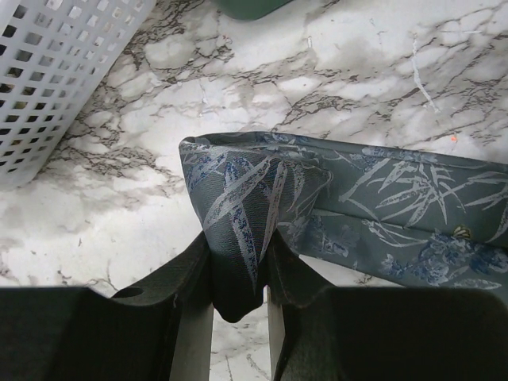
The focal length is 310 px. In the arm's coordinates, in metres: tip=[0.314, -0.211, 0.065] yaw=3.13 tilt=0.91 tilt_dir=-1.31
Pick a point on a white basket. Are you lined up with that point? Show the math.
White basket: pixel (60, 45)
Going straight down, the gripper lands at: (271, 223)
Offset right in the picture ≈ -0.100 m
Offset up in the picture ≈ 0.100 m
Picture right, in the arm's axes = (cos(yaw), sin(yaw)) = (cos(3.13), sin(3.13)) = (-1.000, 0.012)
Picture up, in the arm's axes = (-sin(yaw), cos(yaw)) = (-0.012, -1.000)
Move = offset right × picture right + offset up × picture up = -0.100 × (-1.000, 0.012) + 0.100 × (-0.012, -1.000) = (0.099, -0.101) m
New position = tip + move = (0.314, -0.211) + (0.099, -0.101) = (0.413, -0.312) m
Length of the move = √(0.099² + (-0.101)²) = 0.141 m
Lined up (within 0.02 m)? 0.141 ≥ 0.02, so no
